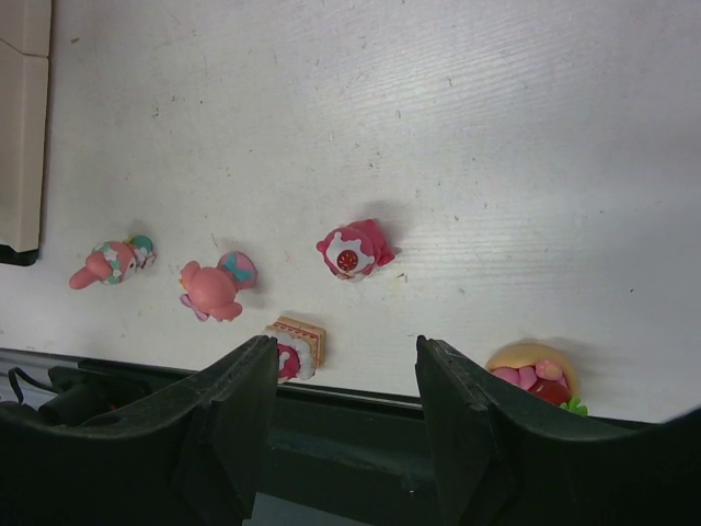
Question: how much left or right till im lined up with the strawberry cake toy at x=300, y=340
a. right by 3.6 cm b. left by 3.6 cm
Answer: b. left by 3.6 cm

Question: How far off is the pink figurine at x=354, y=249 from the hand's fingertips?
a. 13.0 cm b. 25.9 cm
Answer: a. 13.0 cm

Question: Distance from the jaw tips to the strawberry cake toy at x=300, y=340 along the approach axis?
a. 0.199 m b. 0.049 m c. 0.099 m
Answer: c. 0.099 m

